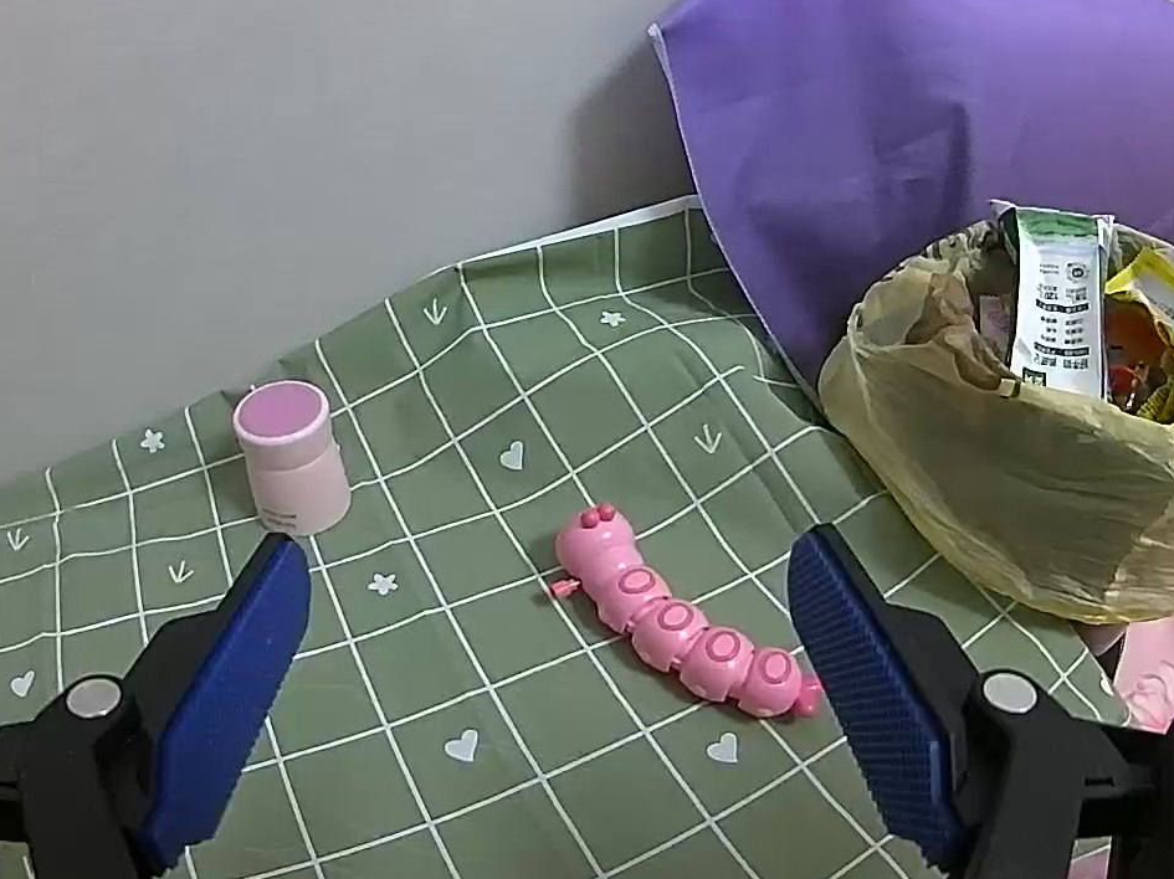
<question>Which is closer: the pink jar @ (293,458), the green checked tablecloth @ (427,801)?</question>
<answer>The green checked tablecloth.</answer>
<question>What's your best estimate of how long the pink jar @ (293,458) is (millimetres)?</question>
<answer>82 millimetres.</answer>
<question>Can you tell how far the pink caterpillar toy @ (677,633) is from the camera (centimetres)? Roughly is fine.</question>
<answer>31 centimetres.</answer>
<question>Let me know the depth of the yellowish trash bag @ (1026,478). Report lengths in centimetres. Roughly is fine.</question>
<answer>32 centimetres.</answer>
